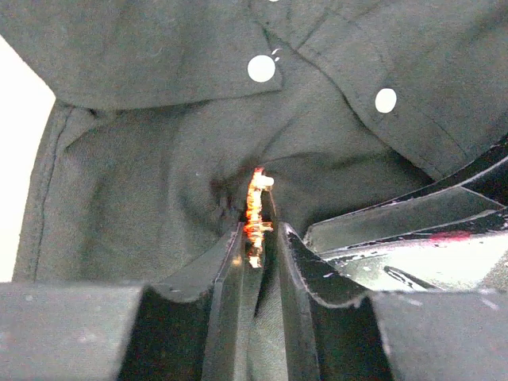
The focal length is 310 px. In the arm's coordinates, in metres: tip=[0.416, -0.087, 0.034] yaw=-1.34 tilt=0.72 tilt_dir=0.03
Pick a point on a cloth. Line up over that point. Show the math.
Cloth: at (161, 128)
Going straight down, the gripper lands at: (259, 229)
Gap right in the image ≈ -0.044 m
Gap up in the image ≈ 0.048 m
Image right, in the arm's axes = (cos(yaw), sin(yaw)) = (cos(-1.34), sin(-1.34)) = (0.229, -0.973)
Image up, in the arm's axes = (-sin(yaw), cos(yaw)) = (0.973, 0.229)
Move = gap right × image right + gap up × image up = -0.044 × (0.229, -0.973) + 0.048 × (0.973, 0.229) = (0.037, 0.054) m
Target = tip + move = (0.416, -0.087) + (0.037, 0.054) = (0.453, -0.033) m
Length of the move = √(0.037² + 0.054²) = 0.065 m
Lined up already (within 0.02 m)? 0.065 ≥ 0.02, so no
